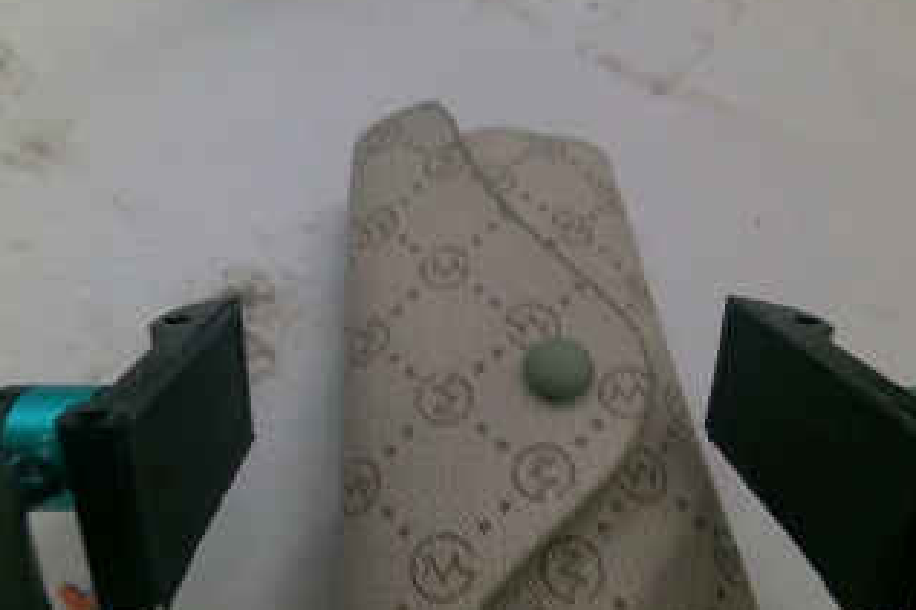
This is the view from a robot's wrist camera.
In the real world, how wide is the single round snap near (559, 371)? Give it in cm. A grasp on the single round snap near (559, 371) requires a jaw opening of about 1.0 centimeters.
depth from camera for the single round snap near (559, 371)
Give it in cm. From the viewpoint of this photo, the single round snap near (559, 371) is 9.3 centimeters away.
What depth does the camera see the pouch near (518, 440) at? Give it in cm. From the viewpoint of this photo, the pouch near (518, 440) is 9.0 centimeters away.
